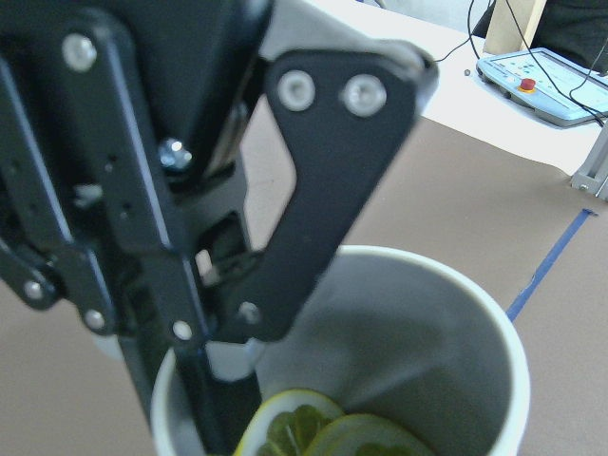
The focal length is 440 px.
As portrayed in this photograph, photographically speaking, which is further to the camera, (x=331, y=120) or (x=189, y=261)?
(x=189, y=261)

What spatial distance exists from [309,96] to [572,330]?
44.3 cm

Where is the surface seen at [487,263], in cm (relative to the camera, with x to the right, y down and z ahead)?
(19.9, 4.0, 47.8)

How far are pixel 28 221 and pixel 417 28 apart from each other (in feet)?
4.53

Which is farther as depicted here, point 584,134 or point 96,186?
point 584,134

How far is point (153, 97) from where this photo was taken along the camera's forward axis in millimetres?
85

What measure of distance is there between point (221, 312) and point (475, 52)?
122.8 centimetres

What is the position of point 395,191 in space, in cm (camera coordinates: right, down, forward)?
(11.7, -4.5, 56.7)

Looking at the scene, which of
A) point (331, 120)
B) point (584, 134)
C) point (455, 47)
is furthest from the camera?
point (455, 47)

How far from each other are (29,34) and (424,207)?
0.50 metres

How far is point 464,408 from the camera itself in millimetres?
127

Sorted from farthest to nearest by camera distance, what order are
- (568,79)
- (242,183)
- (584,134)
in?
1. (568,79)
2. (584,134)
3. (242,183)

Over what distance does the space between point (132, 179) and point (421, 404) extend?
0.12 m

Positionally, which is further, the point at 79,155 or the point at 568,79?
the point at 568,79

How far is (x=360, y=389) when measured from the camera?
0.529ft

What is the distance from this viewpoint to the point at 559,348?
15.84 inches

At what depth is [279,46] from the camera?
7.9 cm

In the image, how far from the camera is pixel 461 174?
0.60m

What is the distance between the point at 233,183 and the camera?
0.373 ft

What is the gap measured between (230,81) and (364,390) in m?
0.12

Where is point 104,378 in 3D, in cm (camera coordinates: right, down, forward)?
(-16.9, 12.9, 37.1)

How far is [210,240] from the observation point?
0.11 m

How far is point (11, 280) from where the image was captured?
0.11m
